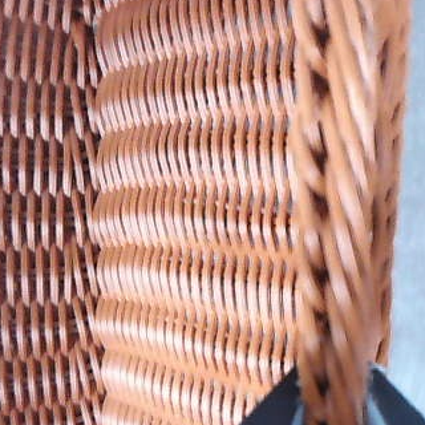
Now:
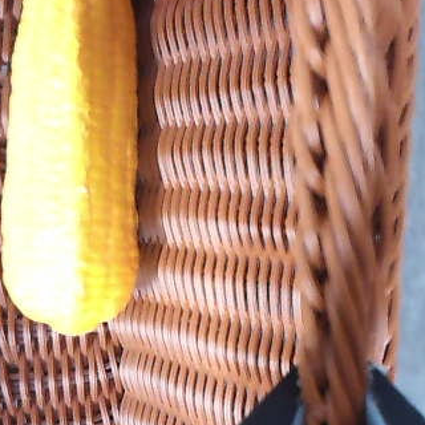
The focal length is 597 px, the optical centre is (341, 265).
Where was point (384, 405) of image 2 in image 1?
on the gripper
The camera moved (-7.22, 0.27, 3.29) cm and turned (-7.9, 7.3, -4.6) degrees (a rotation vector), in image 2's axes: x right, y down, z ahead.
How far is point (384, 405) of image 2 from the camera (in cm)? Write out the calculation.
Same point in image 1: it moves with the camera, so can't triangulate
Estimated depth ≈ 10.8 cm
